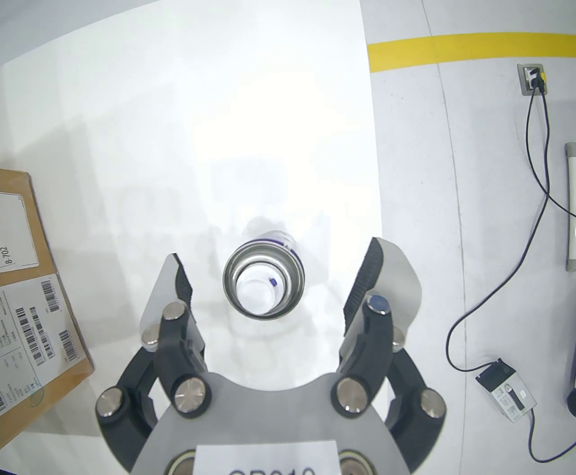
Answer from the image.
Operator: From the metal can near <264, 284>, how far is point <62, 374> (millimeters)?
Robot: About 275 millimeters.
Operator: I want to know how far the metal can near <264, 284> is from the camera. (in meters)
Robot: Roughly 0.090 meters from the viewpoint.
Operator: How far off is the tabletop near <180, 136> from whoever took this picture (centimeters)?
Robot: That's 19.3 centimeters.
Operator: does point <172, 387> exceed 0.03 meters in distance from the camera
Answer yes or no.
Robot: yes
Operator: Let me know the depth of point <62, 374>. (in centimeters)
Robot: I'd say 20.6 centimeters.
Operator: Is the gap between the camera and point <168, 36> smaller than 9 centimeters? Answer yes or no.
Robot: no
